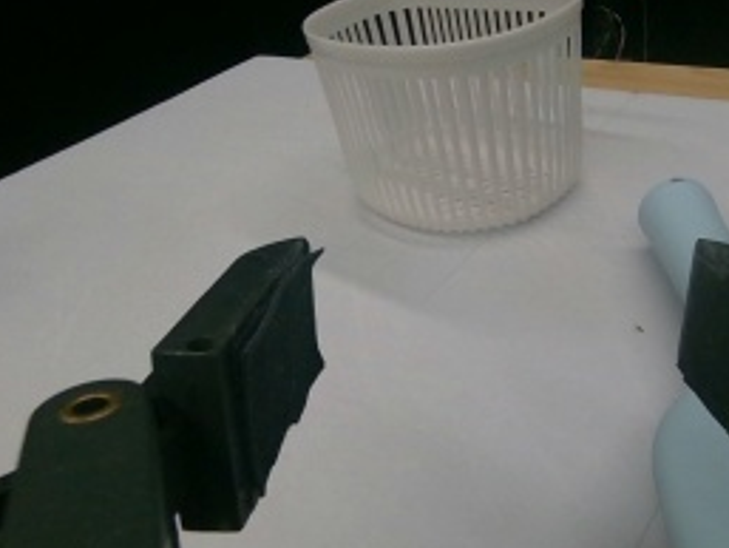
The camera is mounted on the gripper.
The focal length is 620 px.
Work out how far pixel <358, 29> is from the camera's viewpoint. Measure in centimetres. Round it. Approximately 33 centimetres
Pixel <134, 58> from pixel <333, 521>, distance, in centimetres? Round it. Approximately 67 centimetres
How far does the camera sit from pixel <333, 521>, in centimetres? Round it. Approximately 19 centimetres
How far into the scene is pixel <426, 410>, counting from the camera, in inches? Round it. Approximately 8 inches
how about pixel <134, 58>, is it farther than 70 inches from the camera No
